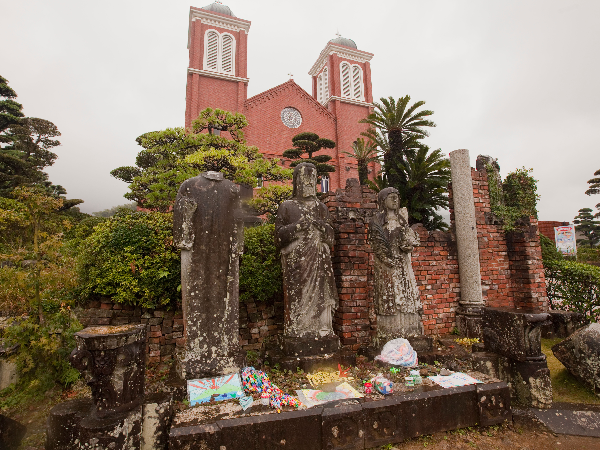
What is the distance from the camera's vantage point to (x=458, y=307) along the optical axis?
6224 millimetres

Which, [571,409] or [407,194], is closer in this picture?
[571,409]

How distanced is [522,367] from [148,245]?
5.09 m

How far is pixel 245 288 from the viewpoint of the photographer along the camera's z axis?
4.74m

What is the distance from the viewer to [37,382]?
11.5 feet

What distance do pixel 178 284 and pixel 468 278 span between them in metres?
5.42

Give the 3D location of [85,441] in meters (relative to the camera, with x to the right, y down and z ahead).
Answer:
(-1.60, 1.61, 2.23)

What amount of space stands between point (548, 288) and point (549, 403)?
451 centimetres

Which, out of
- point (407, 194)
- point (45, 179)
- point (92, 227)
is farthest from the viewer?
point (45, 179)

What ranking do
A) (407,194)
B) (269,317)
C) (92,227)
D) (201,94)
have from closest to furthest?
(269,317) < (92,227) < (407,194) < (201,94)

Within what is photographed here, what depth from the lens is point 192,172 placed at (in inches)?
355

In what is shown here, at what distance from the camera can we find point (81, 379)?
371 centimetres

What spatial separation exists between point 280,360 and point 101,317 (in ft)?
8.31

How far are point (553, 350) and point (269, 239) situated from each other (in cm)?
439

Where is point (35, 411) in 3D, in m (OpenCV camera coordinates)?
(-3.00, 2.11, 3.37)

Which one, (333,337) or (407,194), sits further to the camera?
(407,194)

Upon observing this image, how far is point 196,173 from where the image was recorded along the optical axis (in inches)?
357

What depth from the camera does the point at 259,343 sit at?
15.7 feet

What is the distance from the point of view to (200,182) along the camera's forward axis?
367cm

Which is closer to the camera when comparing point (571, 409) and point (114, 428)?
point (114, 428)

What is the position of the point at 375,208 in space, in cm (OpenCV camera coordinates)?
(132, -28, 535)

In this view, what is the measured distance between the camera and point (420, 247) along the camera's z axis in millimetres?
6036

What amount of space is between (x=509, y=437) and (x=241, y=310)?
3570mm
